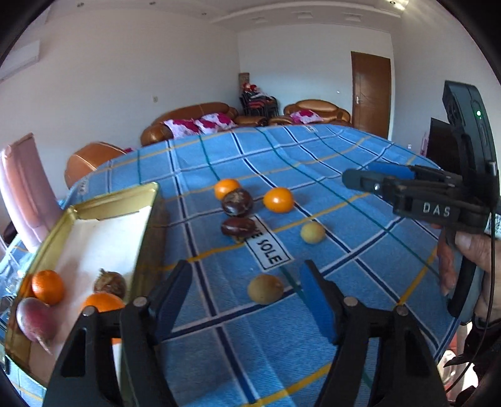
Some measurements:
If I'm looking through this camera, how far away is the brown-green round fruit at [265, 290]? 14.2 cm
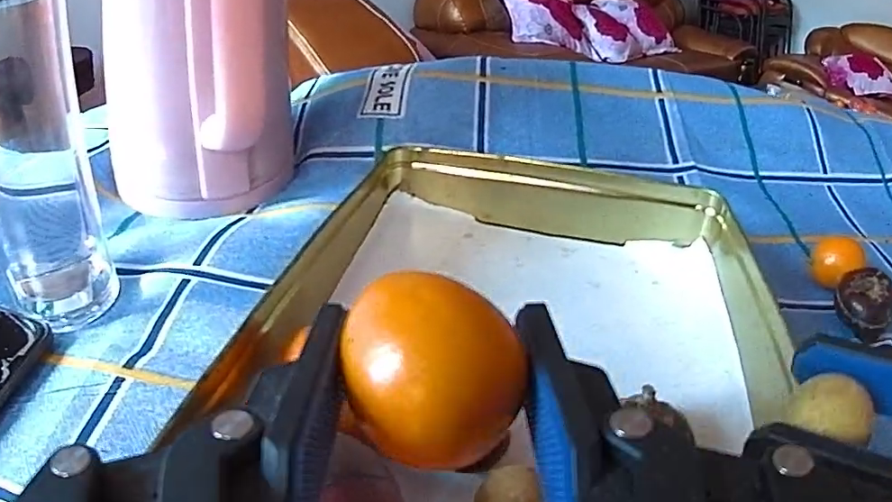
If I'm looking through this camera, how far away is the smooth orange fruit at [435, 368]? 9.1 cm
